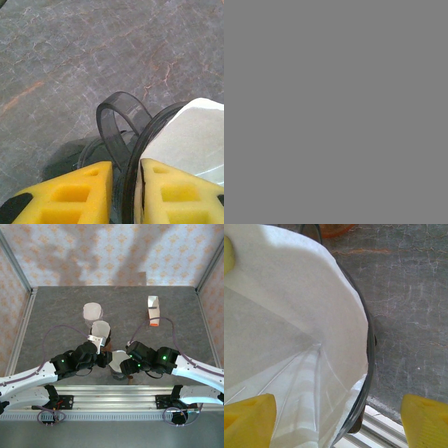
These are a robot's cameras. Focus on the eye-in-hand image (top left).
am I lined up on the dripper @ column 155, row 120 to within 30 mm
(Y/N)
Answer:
Y
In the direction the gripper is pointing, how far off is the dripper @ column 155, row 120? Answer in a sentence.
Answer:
The forward distance from the fingertips along the gripper's axis to the dripper @ column 155, row 120 is 0.9 in.
